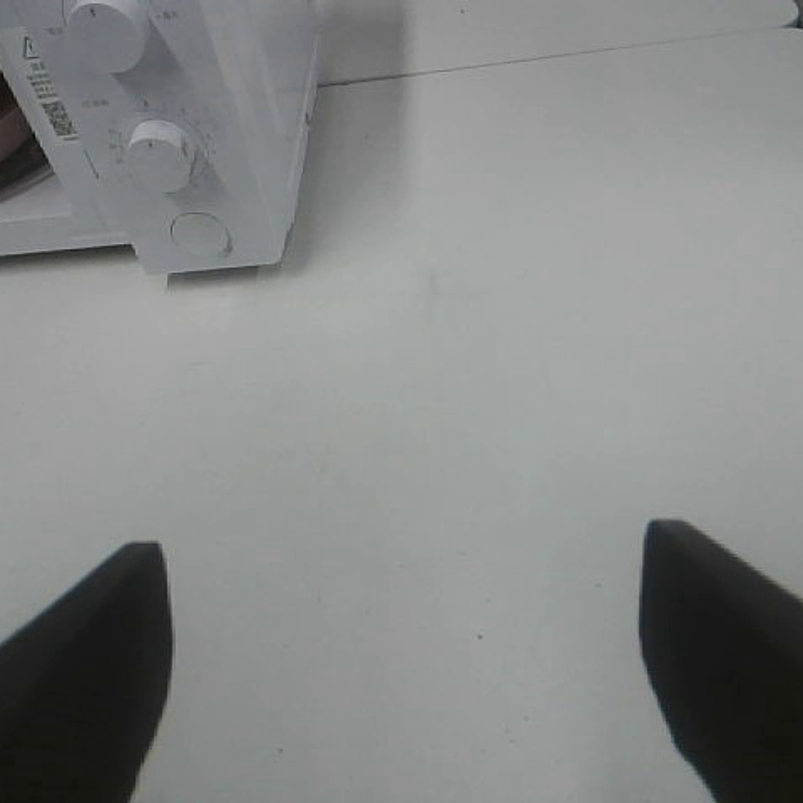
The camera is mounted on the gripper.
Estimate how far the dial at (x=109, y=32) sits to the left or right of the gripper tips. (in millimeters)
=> left 134 mm
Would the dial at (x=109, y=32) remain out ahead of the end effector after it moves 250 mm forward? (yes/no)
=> yes
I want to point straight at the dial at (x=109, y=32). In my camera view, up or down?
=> up
